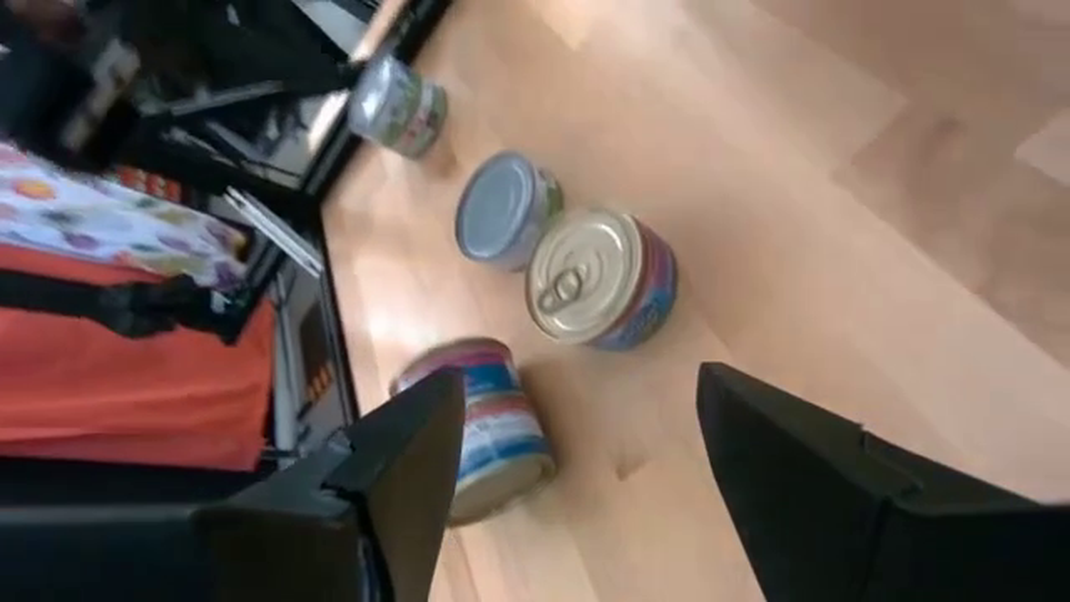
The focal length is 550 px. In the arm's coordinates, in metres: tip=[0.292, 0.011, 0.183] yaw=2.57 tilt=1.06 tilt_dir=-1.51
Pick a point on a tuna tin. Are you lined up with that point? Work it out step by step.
Tuna tin: at (604, 261)
Spot straight below the gripper: (876, 474)
Offset right in the picture ≈ -0.092 m
Offset up in the picture ≈ 0.116 m
Picture right, in the arm's axes = (cos(yaw), sin(yaw)) = (cos(2.57), sin(2.57)) = (-0.841, 0.541)
Picture up, in the arm's axes = (-sin(yaw), cos(yaw)) = (-0.541, -0.841)
Move = offset right × picture right + offset up × picture up = -0.092 × (-0.841, 0.541) + 0.116 × (-0.541, -0.841) = (0.015, -0.147) m
Goal = tip + move = (0.292, 0.011) + (0.015, -0.147) = (0.307, -0.136) m
Length of the move = √(0.015² + (-0.147)²) = 0.148 m
Lined up (within 0.02 m)? 0.148 ≥ 0.02, so no
